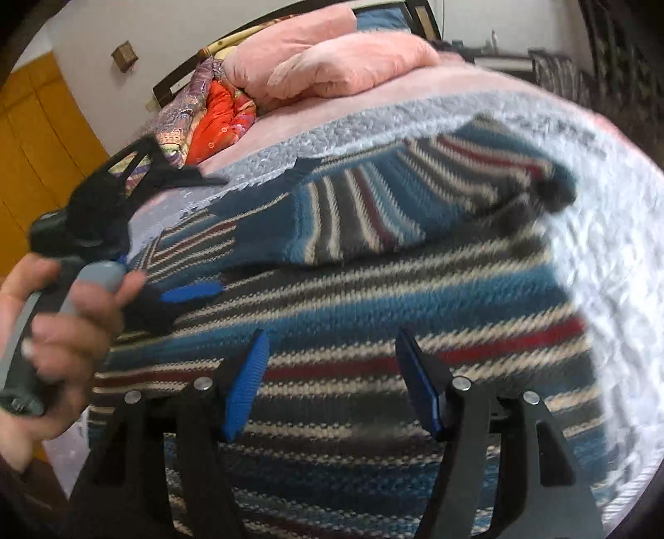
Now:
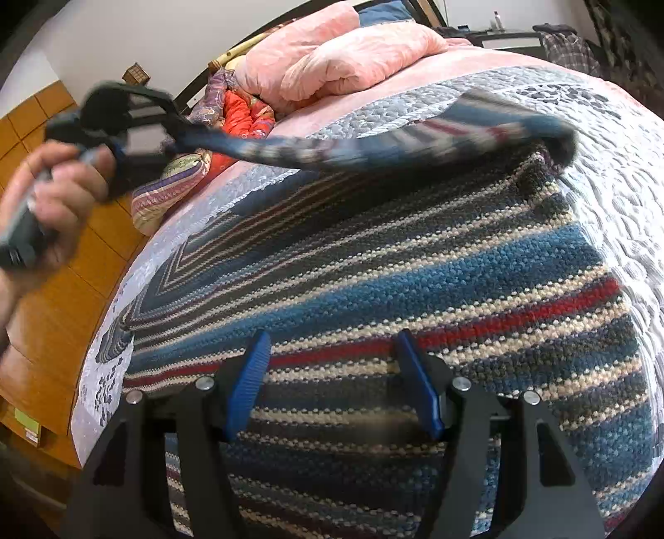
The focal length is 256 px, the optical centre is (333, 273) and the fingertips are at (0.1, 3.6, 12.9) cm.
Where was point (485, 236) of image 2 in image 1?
[465, 268]
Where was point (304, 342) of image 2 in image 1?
[287, 358]
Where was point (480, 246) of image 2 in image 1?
[460, 278]
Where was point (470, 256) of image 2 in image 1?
[450, 286]
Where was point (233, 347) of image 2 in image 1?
[212, 357]
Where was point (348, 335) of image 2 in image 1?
[331, 354]
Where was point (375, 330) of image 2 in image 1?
[357, 351]
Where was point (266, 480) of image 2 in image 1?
[254, 489]
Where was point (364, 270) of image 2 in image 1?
[347, 290]
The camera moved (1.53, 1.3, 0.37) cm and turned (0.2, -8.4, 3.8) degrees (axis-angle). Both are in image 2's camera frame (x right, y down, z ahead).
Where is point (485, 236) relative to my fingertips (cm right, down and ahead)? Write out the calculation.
Match in image 1: (465, 268)
Lens distortion: too large to triangulate
Estimated depth ≈ 13.0 cm
Right of the camera ≈ 8.9 cm
Down from the camera ≈ -2.2 cm
From the fingertips = (right, down, depth) - fingertips = (8.9, -2.2, 13.0) - (0.1, 3.6, 12.9) = (8.8, -5.8, 0.1) cm
Is that point where the fingertips would close? no
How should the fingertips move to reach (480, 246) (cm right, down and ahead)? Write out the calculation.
Match in image 1: (460, 278)
Lens distortion: too large to triangulate
Estimated depth ≈ 12.8 cm
Right of the camera ≈ 8.4 cm
Down from the camera ≈ -1.5 cm
From the fingertips = (right, down, depth) - fingertips = (8.4, -1.5, 12.8) - (0.1, 3.6, 12.9) = (8.3, -5.1, -0.1) cm
Is that point where the fingertips would close? no
